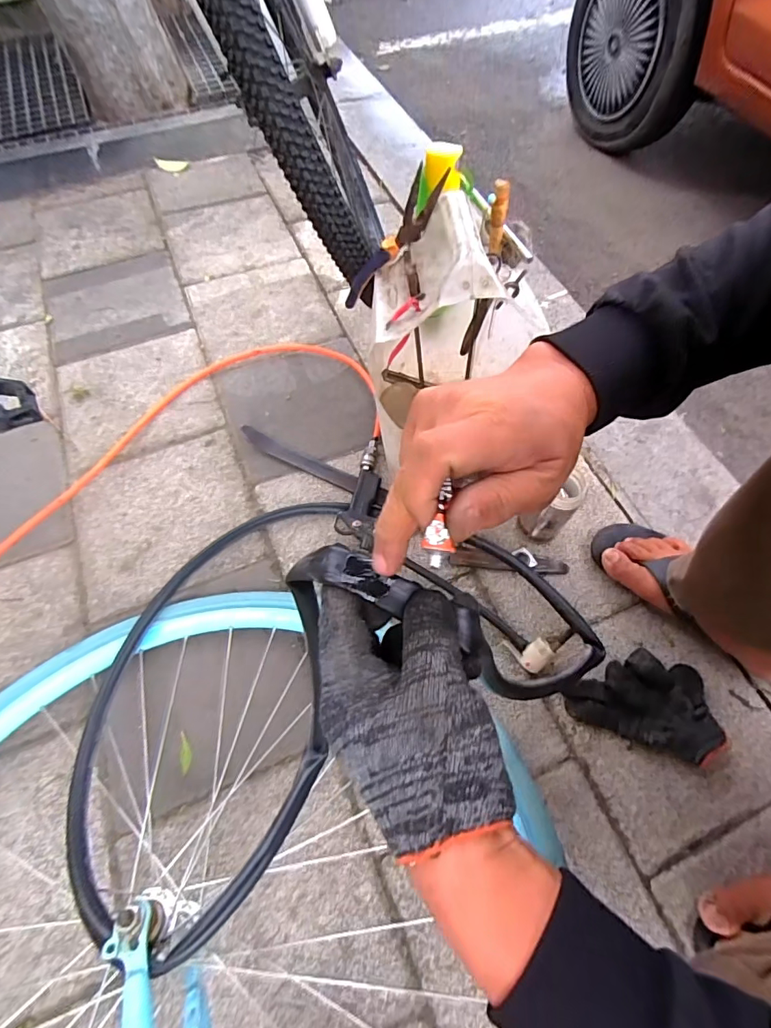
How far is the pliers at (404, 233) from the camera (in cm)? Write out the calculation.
Opposite edges: (422, 173), (345, 307)
True size parallel to the image plane ≈ 17.8 cm
Size in the image = √((422 - 345)² + (307 - 173)²) = 155 px
Focal length ≈ 480 px
Depth = focal length × true size / size in the image = 480 × 17.8 / 155 = 55.1 cm
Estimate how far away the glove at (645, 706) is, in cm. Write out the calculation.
Opposite edges: (567, 690), (723, 748)
True size parallel to the image plane ≈ 20.2 cm
Size in the image = √((723 - 567)² + (748 - 690)²) = 166 px
Depth = focal length × true size / size in the image = 480 × 20.2 / 166 = 58.4 cm
